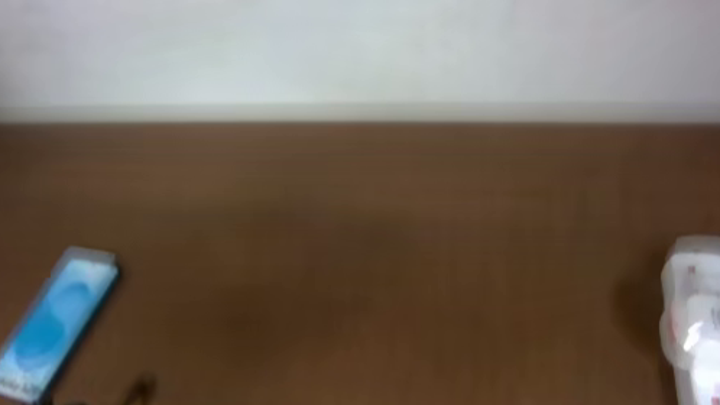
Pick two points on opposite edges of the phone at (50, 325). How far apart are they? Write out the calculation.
Physical size ≈ 17.5 cm
Edge pixels: (7, 397), (97, 250)
Size in the image = √((97 - 7)² + (397 - 250)²) = 172 px
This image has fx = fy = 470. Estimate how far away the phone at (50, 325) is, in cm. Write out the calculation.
Distance from the camera = focal length · physical size / size in the image = 470 · 17.5 / 172 = 47.8 cm
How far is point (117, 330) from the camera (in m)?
0.471
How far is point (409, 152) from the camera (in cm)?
54.3
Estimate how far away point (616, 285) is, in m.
0.399
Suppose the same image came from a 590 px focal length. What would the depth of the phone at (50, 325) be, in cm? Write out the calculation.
Distance from the camera = focal length · physical size / size in the image = 590 · 17.5 / 172 = 60.0 cm
